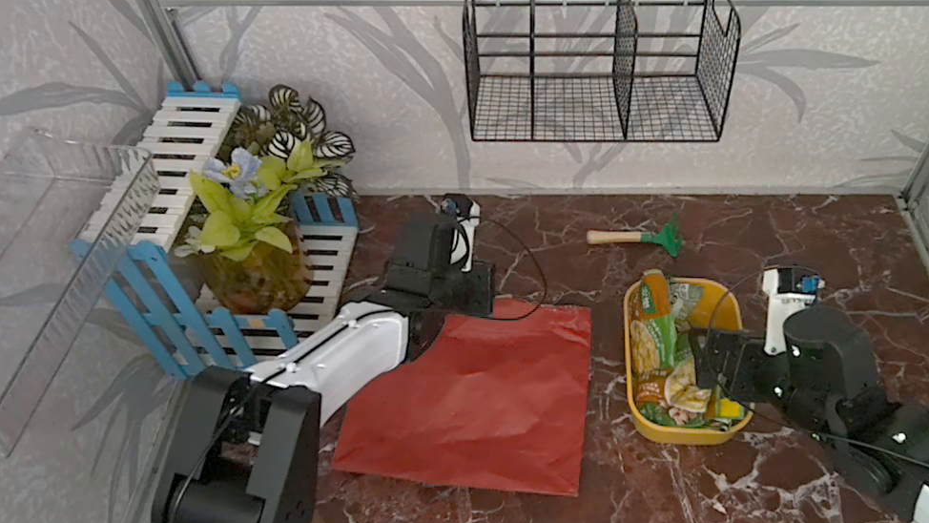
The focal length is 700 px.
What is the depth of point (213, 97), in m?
0.976
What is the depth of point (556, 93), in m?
1.110
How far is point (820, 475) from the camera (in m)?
0.916
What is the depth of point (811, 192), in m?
1.278
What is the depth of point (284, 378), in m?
0.527
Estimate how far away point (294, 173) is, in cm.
92.0
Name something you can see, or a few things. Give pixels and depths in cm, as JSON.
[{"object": "potted artificial plant", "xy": [253, 236], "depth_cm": 85.0}, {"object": "black wire basket", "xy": [547, 57], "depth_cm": 106.1}]
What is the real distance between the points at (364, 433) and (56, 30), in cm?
60.4
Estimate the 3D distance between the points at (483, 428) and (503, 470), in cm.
6.5
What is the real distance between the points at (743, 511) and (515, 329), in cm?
37.8
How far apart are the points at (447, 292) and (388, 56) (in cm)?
45.1
